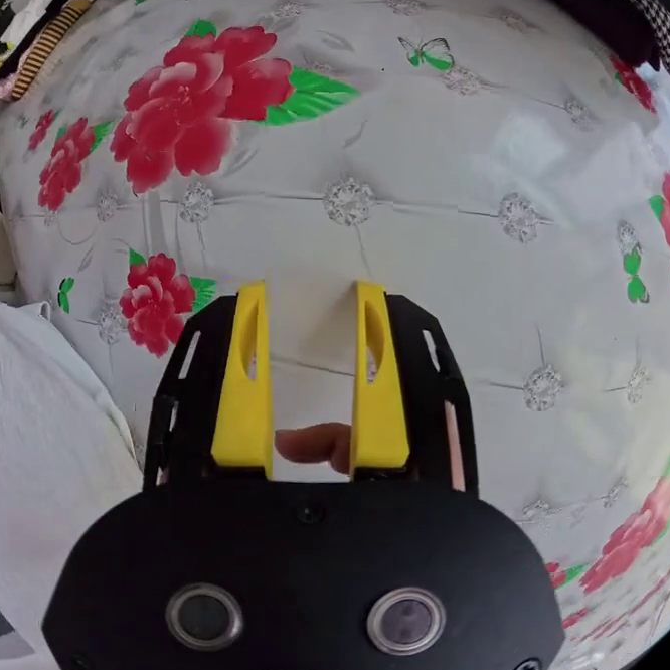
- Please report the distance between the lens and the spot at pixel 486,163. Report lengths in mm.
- about 178 mm
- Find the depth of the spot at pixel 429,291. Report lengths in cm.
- about 19.2 cm
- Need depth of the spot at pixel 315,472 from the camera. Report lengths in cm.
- about 21.0 cm
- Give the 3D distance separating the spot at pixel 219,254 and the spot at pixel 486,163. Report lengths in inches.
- about 8.9 in
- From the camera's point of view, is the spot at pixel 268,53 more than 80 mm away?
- yes
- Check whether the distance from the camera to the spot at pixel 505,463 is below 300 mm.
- yes
